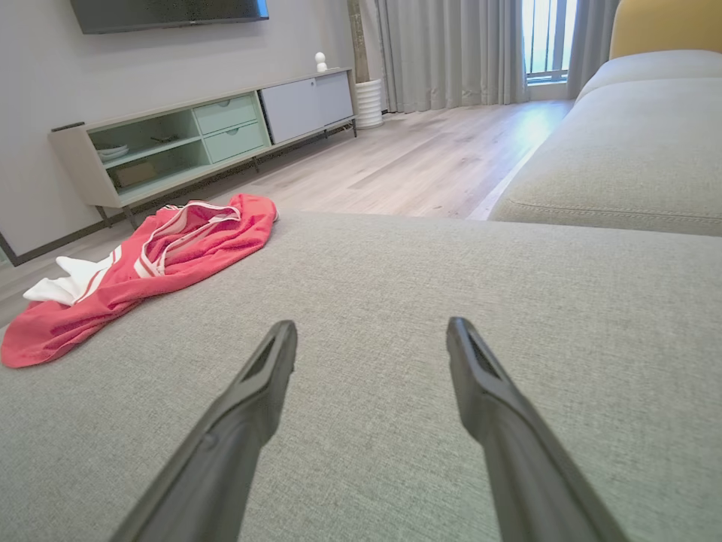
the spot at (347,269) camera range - 343 mm
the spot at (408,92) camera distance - 3851 mm
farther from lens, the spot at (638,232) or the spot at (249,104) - the spot at (249,104)
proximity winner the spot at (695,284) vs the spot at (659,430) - the spot at (659,430)
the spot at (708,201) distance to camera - 434 mm
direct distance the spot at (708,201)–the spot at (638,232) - 189 mm
